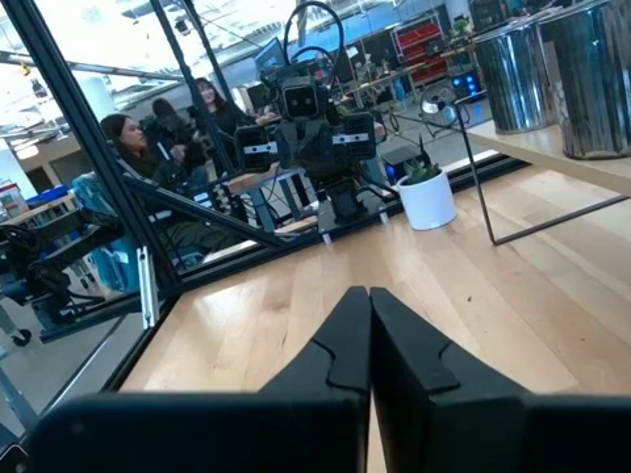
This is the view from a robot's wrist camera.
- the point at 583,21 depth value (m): 0.230
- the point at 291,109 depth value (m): 0.592
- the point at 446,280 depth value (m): 0.486
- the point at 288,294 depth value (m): 0.616
